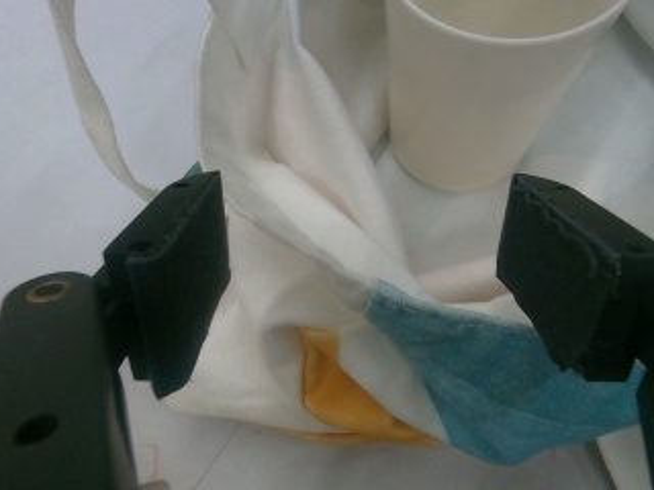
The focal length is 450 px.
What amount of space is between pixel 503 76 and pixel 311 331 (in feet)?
0.311

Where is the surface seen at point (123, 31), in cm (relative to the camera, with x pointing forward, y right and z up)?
(27.1, -12.4, 13.0)

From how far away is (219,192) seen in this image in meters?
0.106

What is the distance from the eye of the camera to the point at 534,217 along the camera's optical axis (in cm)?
9.5

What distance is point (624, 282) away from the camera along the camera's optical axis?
7.3cm

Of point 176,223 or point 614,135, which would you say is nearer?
point 176,223

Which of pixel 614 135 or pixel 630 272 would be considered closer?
pixel 630 272

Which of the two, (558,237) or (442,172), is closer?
(558,237)

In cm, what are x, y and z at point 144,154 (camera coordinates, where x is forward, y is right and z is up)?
(23.7, -9.7, 4.8)

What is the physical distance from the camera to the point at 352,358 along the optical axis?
0.122 meters

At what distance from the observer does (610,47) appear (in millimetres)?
218

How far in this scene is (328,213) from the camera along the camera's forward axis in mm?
143

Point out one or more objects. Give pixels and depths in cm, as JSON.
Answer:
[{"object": "cup", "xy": [485, 92], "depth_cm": 14.0}, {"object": "bag", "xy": [311, 205], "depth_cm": 14.5}]

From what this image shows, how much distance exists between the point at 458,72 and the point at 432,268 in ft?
0.275

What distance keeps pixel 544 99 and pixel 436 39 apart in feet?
0.157

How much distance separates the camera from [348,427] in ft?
0.446

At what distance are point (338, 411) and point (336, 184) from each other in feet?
0.241

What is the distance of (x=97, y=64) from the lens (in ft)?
0.866
